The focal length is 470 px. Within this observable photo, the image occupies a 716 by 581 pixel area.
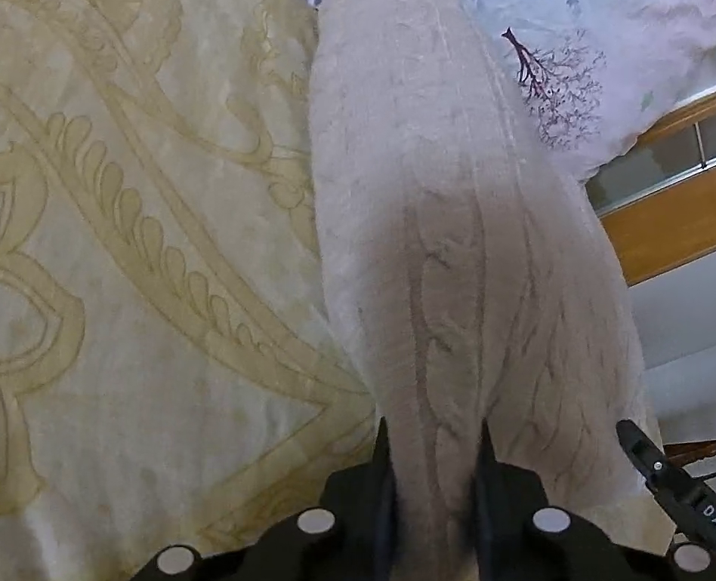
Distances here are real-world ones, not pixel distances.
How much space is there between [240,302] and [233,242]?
0.018 m

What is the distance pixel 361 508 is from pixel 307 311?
2.54 inches

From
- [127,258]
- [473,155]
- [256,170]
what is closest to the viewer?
[127,258]

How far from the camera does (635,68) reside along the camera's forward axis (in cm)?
29.0

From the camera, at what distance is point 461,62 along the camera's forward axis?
128 millimetres

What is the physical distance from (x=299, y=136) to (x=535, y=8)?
19.4 cm

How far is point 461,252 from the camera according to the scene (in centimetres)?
10.9

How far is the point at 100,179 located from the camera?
3.87 inches

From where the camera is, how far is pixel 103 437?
0.251 ft

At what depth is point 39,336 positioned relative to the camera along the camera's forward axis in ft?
0.245

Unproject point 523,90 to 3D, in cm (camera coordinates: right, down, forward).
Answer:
(11.0, -14.3, 29.0)

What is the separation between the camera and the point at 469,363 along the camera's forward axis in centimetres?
10.2

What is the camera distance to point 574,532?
6.7cm

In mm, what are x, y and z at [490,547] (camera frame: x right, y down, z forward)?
(22, 45, 69)

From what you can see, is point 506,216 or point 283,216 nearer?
point 506,216

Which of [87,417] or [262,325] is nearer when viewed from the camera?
[87,417]

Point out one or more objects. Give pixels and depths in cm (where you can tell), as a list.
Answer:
- beige cable-knit garment [452, 222]
- cream patterned bedspread [60, 252]: 8.4 cm

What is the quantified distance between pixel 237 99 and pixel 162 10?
0.154 ft
